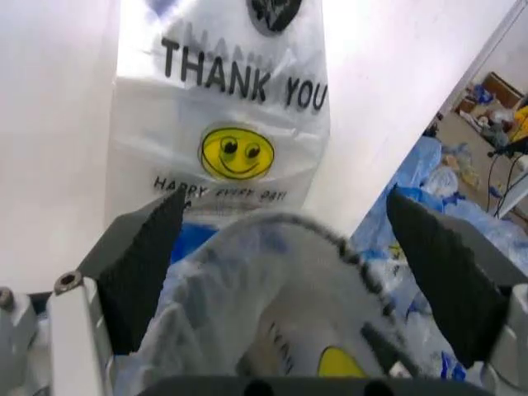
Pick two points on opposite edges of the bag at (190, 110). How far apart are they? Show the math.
Physical size ≈ 30.0 cm
Edge pixels: (112, 110), (328, 110)
Size in the image = 328 − 112 = 216 px
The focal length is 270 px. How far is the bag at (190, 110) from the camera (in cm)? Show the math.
Distance from the camera = focal length × physical size ÷ size in the image = 270 × 30.0 ÷ 216 = 37.5 cm
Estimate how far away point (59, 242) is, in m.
0.424
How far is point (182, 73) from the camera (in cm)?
30.3
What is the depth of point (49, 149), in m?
0.339
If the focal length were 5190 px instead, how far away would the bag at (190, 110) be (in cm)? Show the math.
Distance from the camera = focal length × physical size ÷ size in the image = 5190 × 30.0 ÷ 216 = 720.8 cm
